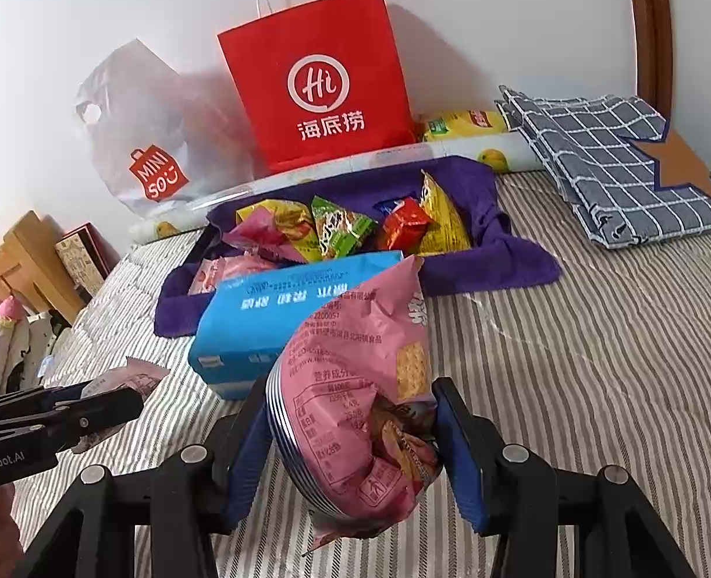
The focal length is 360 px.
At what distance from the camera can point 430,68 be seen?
49.4 centimetres

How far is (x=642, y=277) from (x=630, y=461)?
18.0cm

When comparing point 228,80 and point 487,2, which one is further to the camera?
point 228,80

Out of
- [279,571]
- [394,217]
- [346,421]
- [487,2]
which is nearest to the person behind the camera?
[346,421]

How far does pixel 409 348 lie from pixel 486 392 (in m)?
0.145

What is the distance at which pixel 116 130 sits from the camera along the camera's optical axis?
1.359ft

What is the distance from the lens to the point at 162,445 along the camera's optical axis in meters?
0.242

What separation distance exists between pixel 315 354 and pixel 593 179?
0.362m

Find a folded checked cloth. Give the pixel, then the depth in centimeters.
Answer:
(621,158), 34.7 centimeters

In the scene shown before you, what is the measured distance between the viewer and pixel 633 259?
27.0 cm

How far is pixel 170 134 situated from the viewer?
442 millimetres

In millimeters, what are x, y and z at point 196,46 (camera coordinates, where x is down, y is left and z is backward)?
(-415, 271, -467)

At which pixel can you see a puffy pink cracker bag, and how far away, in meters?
(359,401), 0.091 meters

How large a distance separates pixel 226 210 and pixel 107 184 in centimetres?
27.3

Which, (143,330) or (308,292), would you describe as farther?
(143,330)

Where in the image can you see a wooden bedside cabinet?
(28,261)

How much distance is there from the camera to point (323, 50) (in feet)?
1.291

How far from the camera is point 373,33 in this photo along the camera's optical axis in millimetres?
370

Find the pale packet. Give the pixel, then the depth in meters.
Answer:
[126, 375], 0.181 meters

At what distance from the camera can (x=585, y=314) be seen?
24.4 centimetres

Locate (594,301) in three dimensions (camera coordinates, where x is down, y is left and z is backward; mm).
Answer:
(9, -199, -252)
